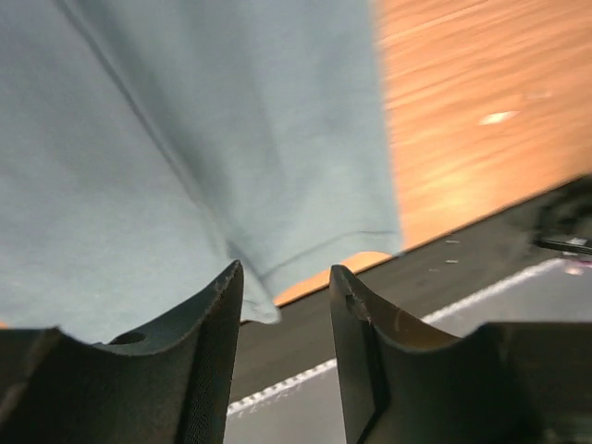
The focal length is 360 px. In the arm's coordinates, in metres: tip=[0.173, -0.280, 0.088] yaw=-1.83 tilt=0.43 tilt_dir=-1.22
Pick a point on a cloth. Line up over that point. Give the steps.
Cloth: pixel (186, 136)
Going straight down, the gripper lands at: (243, 182)
Offset right in the image: about -0.027 m
Offset up in the image: about 0.032 m
Image right, in the arm's axes = (cos(yaw), sin(yaw)) = (cos(-1.83), sin(-1.83)) = (-0.256, -0.967)
Image up, in the arm's axes = (-sin(yaw), cos(yaw)) = (0.967, -0.256)
Move = offset right * image right + offset up * image up = -0.027 * (-0.256, -0.967) + 0.032 * (0.967, -0.256) = (0.038, 0.018) m
New position = tip + move = (0.173, -0.280) + (0.038, 0.018) = (0.211, -0.262) m
Distance to move = sqrt(0.038^2 + 0.018^2) = 0.042 m
Lined up before moving (within 0.02 m)? 0.042 >= 0.02, so no
